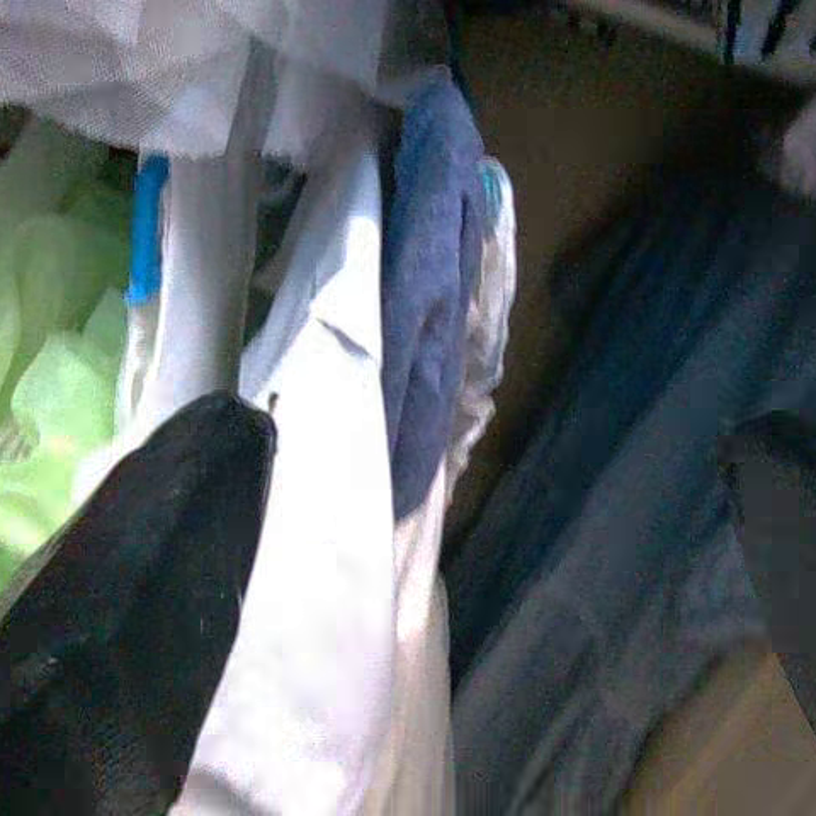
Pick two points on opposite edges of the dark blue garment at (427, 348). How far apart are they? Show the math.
Physical span ~ 12.9 cm
Edges: (421, 503), (439, 83)
Span in the image = sqrt((439 - 421)**2 + (503 - 83)**2) = 420 px
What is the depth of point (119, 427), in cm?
24.4
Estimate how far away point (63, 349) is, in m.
0.255
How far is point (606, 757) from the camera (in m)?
0.384
